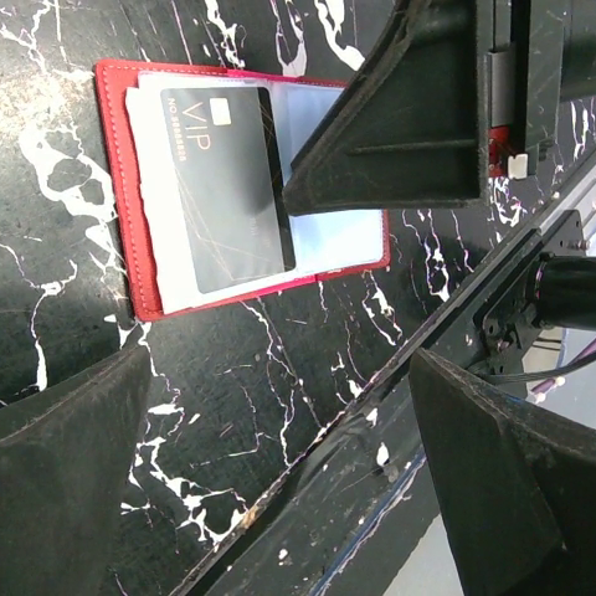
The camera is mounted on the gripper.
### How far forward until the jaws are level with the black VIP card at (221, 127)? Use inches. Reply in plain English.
The fingertips would draw even with the black VIP card at (221, 127) after a forward move of 4.4 inches.

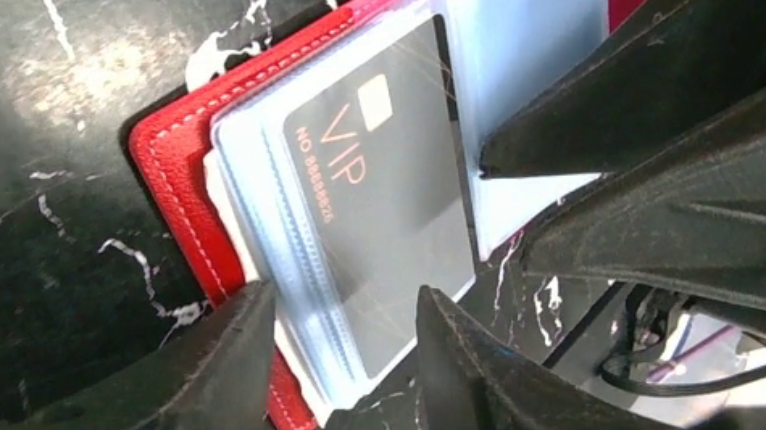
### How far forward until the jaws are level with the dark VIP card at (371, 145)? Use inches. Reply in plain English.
The fingertips would draw even with the dark VIP card at (371, 145) after a forward move of 1.1 inches.

